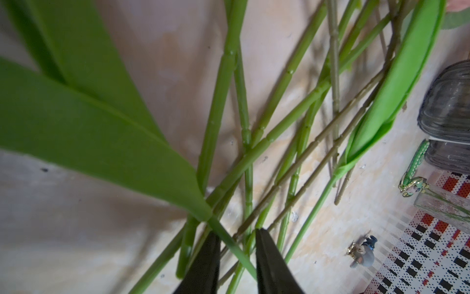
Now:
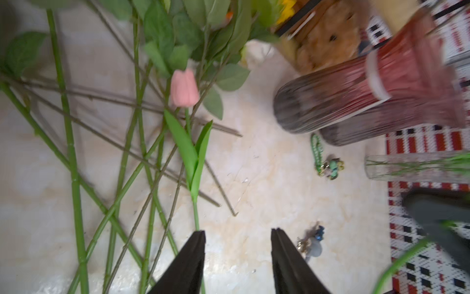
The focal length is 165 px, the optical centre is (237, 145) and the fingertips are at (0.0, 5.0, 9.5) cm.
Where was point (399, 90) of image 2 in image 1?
out of view
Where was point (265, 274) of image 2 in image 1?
[318, 267]
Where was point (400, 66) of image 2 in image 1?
out of view
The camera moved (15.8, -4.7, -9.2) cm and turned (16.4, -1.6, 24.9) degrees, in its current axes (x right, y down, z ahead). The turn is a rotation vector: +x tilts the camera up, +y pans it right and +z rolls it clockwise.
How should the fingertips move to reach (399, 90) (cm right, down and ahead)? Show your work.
Match in image 1: out of view, so can't triangulate
Depth by eye ≈ 19.9 cm
Right of the camera ≈ 19.6 cm
Down from the camera ≈ -6.2 cm
Offset = (right, down, depth) - fingertips = (19.6, -6.2, 19.9) - (0.0, 5.0, 9.5) = (19.6, -11.2, 10.4) cm
Is that point where the fingertips would close? no
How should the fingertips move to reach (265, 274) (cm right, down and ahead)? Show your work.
Match in image 1: (318, 267)
Lens distortion: small
Without the rotation = (318, 267) rotated by (-16.4, 1.6, -24.9) degrees = (416, 296)
Disparity in x = 416 - 265 = 151 px
Pixels from centre = 416 - 237 = 179 px
Depth = (focal length · move right - pixels from centre · move ahead) / disparity = (165 · 15.8 - 179 · (-9.2)) / 151 = (2607 - (-1646.8)) / 151 = 4253.8 / 151 = 28.2 cm
Right of the camera ≈ 4.8 cm
Down from the camera ≈ 20.7 cm
Offset = (right, down, depth) - fingertips = (4.8, 20.7, 28.2) - (0.0, 5.0, 9.5) = (4.8, 15.7, 18.7) cm
Is that point where the fingertips would close? no
